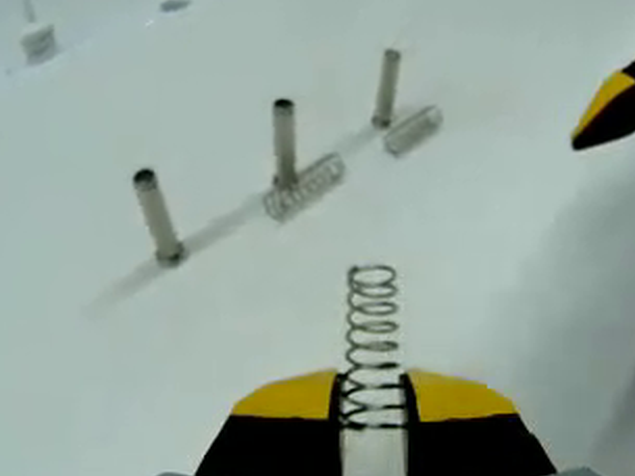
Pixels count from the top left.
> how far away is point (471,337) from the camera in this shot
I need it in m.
Approximately 0.202 m.
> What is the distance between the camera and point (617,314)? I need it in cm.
Maybe 20.3 cm.
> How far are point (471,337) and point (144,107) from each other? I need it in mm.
roughly 282 mm
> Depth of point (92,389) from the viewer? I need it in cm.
Estimated at 18.1 cm.
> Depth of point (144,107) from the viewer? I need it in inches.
About 12.5 in from the camera.
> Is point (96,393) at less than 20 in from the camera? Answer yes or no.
Yes.
